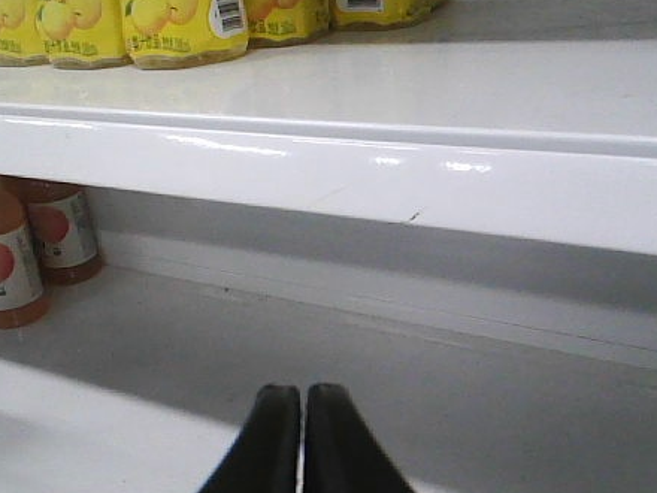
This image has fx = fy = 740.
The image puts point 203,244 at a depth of 80.2 cm.
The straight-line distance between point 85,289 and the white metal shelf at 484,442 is 50.2 cm.
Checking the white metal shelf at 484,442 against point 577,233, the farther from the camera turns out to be the white metal shelf at 484,442.
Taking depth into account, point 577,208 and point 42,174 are 25.5 cm apart.
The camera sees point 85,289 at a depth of 84.3 cm.
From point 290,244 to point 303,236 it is 2.0 cm.
